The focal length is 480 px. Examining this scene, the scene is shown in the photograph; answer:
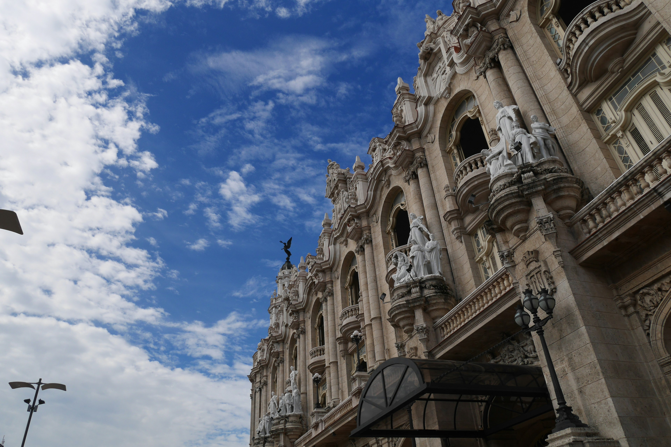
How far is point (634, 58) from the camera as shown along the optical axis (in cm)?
1379

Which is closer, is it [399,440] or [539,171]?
[539,171]

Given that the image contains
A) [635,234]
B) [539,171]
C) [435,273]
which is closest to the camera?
[635,234]

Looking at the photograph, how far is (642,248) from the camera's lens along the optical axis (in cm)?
1175

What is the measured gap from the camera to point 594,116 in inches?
594

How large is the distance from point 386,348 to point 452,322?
7391 millimetres

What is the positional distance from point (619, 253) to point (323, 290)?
24.6 m

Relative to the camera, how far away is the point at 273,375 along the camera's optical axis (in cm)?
4675

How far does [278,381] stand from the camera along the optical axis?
42344 mm

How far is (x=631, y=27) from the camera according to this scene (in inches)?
536

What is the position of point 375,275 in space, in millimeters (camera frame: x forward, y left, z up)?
(26906, -2249, -2923)

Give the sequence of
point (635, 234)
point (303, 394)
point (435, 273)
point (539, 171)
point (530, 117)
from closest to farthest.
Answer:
point (635, 234), point (539, 171), point (530, 117), point (435, 273), point (303, 394)

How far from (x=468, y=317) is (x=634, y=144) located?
722 cm

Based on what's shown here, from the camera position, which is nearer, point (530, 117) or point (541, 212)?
point (541, 212)

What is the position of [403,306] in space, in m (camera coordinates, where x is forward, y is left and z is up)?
(18.89, -2.65, -3.28)

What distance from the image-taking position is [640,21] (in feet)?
44.3

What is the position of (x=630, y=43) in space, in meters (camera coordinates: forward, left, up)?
(13.88, -8.50, 5.19)

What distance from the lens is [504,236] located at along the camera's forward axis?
14.5 m

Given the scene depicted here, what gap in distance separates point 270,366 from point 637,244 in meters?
40.5

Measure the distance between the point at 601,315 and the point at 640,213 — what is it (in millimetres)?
2659

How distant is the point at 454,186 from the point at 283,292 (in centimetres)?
3429

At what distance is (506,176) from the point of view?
13.9 m

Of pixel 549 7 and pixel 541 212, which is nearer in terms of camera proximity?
pixel 541 212
